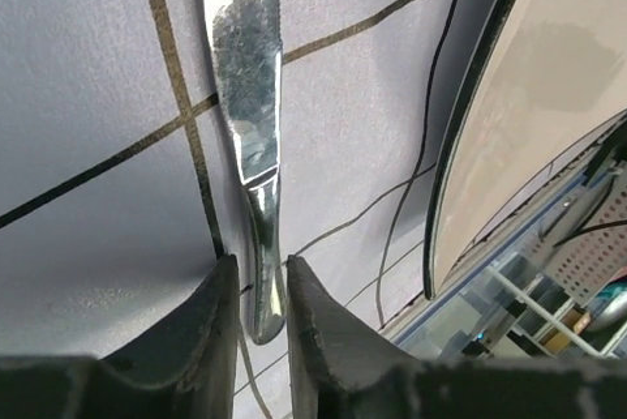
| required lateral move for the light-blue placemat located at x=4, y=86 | left |
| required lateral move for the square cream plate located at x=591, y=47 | right |
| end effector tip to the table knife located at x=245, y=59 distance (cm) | 7.1 |
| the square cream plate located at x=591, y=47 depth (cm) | 21.7 |
